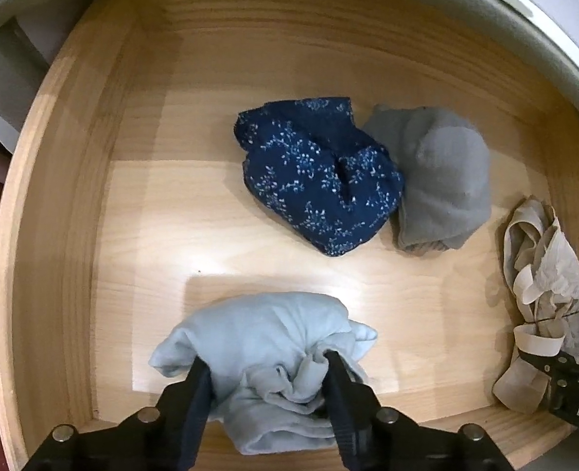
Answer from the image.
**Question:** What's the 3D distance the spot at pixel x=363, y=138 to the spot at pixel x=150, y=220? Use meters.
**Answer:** approx 0.13 meters

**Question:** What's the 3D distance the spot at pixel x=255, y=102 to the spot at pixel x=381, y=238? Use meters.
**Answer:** approx 0.12 meters

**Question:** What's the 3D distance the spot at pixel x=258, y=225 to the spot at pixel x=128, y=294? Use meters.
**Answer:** approx 0.08 meters

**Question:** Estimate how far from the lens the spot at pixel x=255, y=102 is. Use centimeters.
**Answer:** Its depth is about 18 centimeters.

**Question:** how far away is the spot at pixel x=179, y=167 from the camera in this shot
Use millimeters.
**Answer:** It's roughly 165 millimeters from the lens.

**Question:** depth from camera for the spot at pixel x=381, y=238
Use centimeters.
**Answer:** It's roughly 18 centimeters from the lens.

